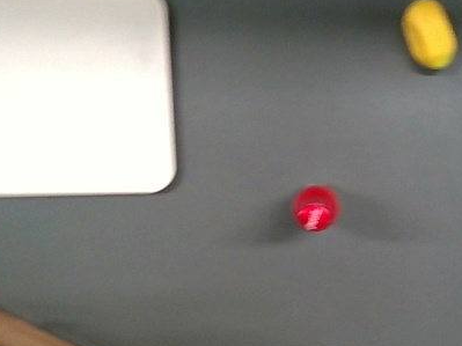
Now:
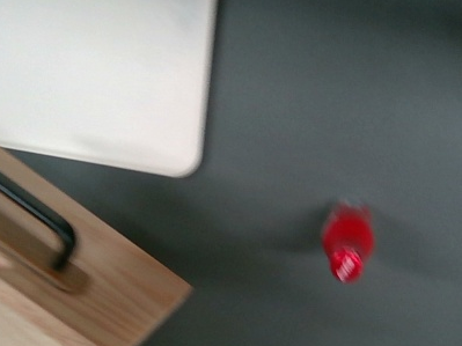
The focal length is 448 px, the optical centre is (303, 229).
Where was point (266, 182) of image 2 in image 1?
[238, 182]
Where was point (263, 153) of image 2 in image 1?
[230, 157]
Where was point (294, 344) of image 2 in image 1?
[290, 329]
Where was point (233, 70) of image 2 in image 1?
[192, 90]
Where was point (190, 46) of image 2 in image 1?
[151, 77]
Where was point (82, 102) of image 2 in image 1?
[62, 142]
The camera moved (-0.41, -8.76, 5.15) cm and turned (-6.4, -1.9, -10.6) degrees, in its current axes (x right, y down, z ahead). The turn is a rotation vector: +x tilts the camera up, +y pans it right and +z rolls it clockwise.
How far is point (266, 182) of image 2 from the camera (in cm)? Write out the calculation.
Same point in image 1: (238, 182)
Lens distortion: small
Corrected for the turn = (238, 182) rotated by (6.4, 1.9, 10.6) degrees = (266, 121)
Parallax in y = 121 − 182 = -61 px
Pixels from centre = 121 − 229 = -108 px
Depth = (focal length × move down − pixels from centre × move ahead) ÷ parallax = (448 × (-8.76) − (-108) × 5.15) ÷ (-61) = (-3924.48 − (-556.2)) ÷ (-61) = -3368.28 ÷ (-61) = 55.2 cm
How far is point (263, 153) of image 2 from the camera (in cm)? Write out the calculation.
Same point in image 1: (230, 157)
Lens distortion: small
Corrected for the turn = (230, 157) rotated by (6.4, 1.9, 10.6) degrees = (263, 94)
Parallax in y = 94 − 153 = -59 px
Pixels from centre = 94 − 229 = -135 px
Depth = (focal length × move down − pixels from centre × move ahead) ÷ parallax = (448 × (-8.76) − (-135) × 5.15) ÷ (-59) = (-3924.48 − (-695.25)) ÷ (-59) = -3229.23 ÷ (-59) = 54.7 cm
